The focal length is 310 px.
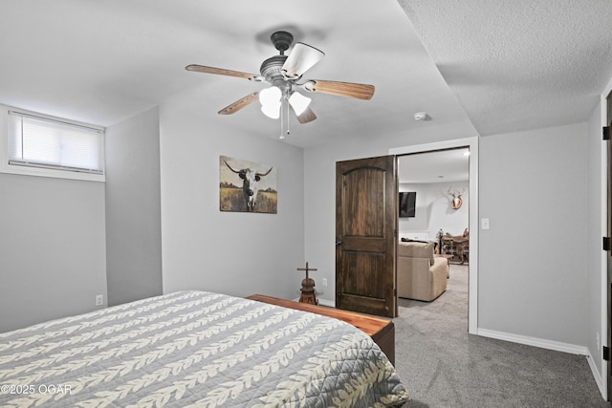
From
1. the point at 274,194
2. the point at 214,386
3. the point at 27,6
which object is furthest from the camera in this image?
the point at 274,194

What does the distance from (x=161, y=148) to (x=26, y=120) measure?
134 centimetres

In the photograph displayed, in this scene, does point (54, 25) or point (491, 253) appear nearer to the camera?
point (54, 25)

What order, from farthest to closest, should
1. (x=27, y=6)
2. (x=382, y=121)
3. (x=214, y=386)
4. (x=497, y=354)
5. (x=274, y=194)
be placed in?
1. (x=274, y=194)
2. (x=382, y=121)
3. (x=497, y=354)
4. (x=27, y=6)
5. (x=214, y=386)

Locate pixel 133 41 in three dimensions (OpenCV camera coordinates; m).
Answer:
(-1.03, -0.97, 1.87)

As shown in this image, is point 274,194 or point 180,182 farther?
point 274,194

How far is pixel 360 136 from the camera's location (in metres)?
4.11

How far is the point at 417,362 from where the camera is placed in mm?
2668

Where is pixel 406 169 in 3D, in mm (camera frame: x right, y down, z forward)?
(2272, -775, 7016)

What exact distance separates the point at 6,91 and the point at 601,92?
4521mm

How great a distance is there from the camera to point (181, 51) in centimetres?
198

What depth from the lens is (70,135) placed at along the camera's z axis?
329 cm

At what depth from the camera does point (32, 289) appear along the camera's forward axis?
9.68 feet

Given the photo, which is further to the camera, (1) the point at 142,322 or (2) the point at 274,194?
(2) the point at 274,194

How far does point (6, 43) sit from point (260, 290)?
10.3ft

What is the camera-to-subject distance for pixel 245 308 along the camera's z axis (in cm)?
194

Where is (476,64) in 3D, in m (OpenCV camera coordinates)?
(0.98, -0.80, 1.79)

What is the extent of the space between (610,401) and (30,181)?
4.98 metres

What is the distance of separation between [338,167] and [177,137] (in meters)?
2.15

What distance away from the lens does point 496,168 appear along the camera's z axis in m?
3.28

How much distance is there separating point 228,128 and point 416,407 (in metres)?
3.11

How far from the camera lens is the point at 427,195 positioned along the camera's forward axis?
9.28 m

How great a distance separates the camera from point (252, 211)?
3822 mm
